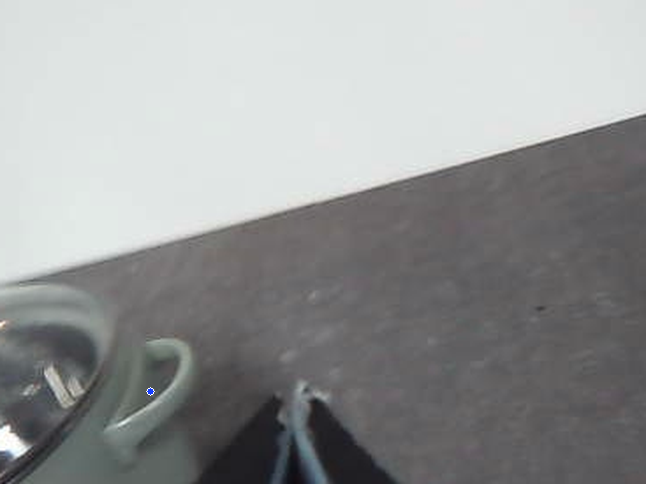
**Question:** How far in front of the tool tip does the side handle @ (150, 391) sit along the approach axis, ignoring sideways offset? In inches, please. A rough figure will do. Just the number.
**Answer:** 9

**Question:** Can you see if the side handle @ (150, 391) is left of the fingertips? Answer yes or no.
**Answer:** yes

